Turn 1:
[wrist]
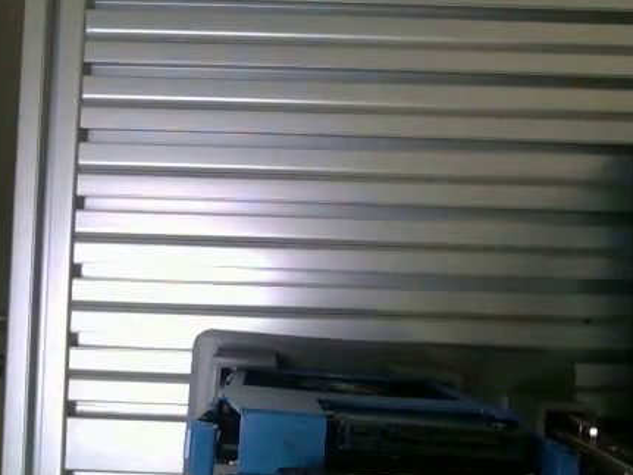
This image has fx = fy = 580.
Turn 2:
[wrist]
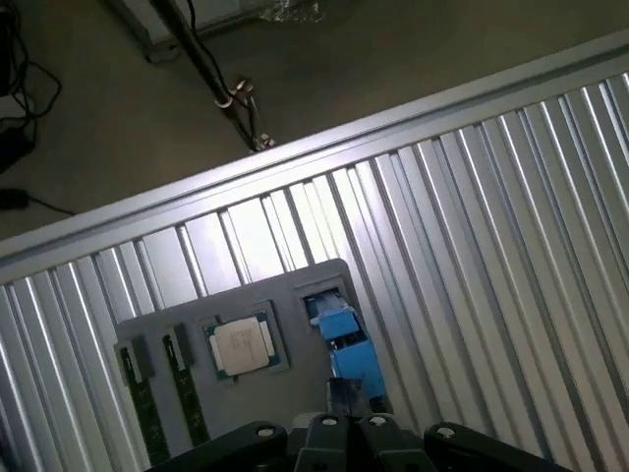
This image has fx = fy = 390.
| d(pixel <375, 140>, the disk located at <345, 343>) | 21.6 cm |
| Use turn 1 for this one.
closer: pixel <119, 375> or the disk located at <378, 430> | The disk located at <378, 430> |
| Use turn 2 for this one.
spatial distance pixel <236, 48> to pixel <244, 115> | 72.5 cm |
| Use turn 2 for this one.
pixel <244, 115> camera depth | 57.5 cm |
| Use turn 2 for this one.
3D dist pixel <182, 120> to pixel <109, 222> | 93.2 cm |
